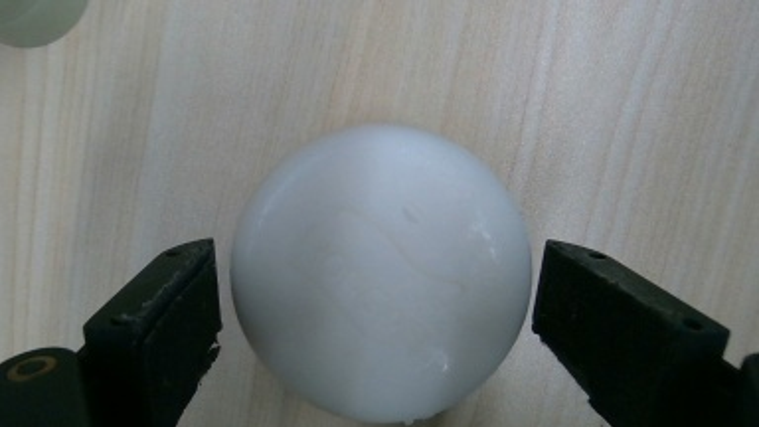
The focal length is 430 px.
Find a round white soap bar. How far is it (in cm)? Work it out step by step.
Location: (382, 261)
Edge pixels: (278, 168), (486, 376)
Size in the image = √((486 - 278)² + (376 - 168)²) = 294 px
Real size ≈ 6.1 cm
Distance = focal length · real size / size in the image = 430 · 6.1 / 294 = 8.9 cm
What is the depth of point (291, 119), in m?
0.12
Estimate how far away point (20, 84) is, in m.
0.12
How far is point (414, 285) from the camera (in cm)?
8.7
